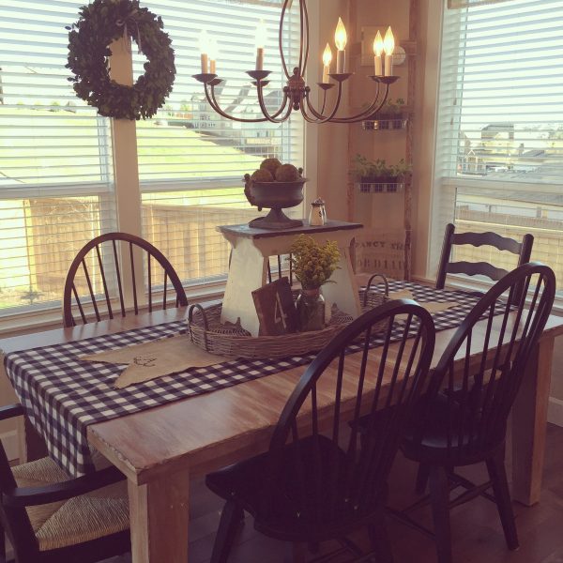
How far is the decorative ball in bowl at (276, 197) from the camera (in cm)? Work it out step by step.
Edges: (274, 158), (274, 229)
Physical span: about 23.0 cm
Apparent span = 229 - 158 = 71 px
Focal length: about 630 px
Distance = focal length * physical span / apparent span = 630 * 23.0 / 71 = 204.1 cm
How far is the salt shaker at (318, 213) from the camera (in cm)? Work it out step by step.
Edges: (317, 198), (317, 225)
Physical span: about 9.2 cm
Apparent span = 225 - 198 = 27 px
Distance = focal length * physical span / apparent span = 630 * 9.2 / 27 = 214.7 cm
